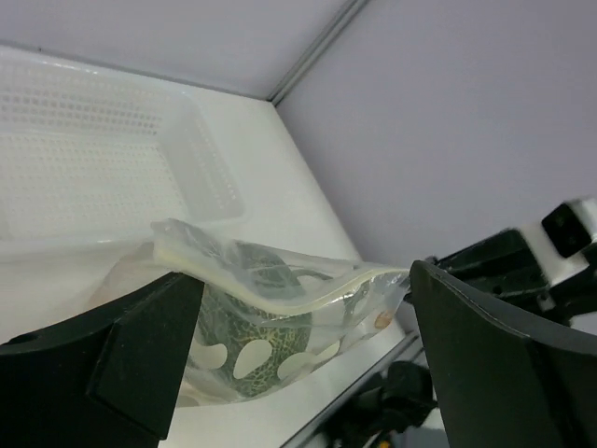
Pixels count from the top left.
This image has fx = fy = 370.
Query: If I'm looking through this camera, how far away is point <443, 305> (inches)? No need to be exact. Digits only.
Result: 5
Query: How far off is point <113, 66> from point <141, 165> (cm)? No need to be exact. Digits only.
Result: 24
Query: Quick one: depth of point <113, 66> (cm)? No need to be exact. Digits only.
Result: 68
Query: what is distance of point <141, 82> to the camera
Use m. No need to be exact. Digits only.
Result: 0.55
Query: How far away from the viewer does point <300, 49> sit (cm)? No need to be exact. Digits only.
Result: 91
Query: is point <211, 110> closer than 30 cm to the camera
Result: no
